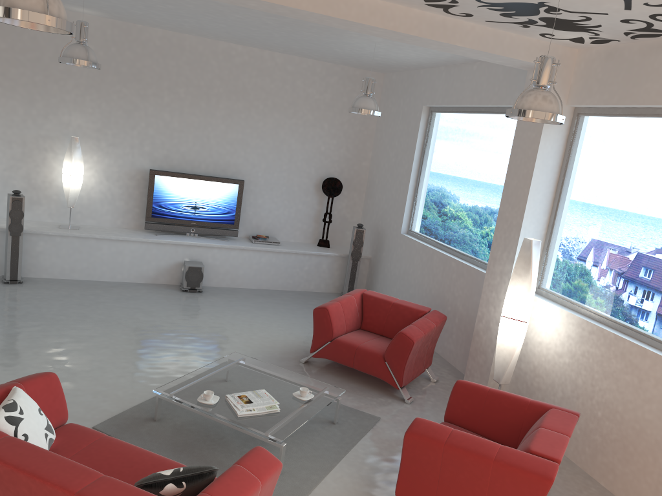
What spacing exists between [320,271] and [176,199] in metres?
2.43

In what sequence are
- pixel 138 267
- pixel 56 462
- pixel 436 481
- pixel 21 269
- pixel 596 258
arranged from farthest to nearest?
pixel 138 267, pixel 21 269, pixel 596 258, pixel 436 481, pixel 56 462

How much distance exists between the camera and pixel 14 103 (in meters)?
7.59

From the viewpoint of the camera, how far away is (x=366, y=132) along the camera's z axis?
30.5ft

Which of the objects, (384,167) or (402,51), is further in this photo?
(384,167)

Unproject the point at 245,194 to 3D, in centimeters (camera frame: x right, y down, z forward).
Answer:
(-133, -83, 888)

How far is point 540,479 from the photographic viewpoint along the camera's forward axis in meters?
3.27

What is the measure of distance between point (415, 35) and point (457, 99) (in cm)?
255

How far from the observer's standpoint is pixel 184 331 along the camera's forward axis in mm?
6513

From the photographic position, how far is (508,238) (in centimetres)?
563

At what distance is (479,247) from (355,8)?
3.23 metres

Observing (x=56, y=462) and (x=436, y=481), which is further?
(x=436, y=481)

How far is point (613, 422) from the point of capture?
4546 mm

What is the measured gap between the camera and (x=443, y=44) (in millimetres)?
4887

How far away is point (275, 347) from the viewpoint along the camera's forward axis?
6.44 metres

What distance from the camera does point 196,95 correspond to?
8.31m

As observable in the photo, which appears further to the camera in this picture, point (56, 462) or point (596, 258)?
point (596, 258)

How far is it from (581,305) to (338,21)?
3220mm

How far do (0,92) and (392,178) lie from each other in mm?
5461

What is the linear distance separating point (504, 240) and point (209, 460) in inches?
135

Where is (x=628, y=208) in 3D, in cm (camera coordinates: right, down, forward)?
(245, -32, 472)

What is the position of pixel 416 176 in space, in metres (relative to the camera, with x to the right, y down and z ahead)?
(1.21, -1.01, 8.09)

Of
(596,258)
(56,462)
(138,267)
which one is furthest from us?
(138,267)
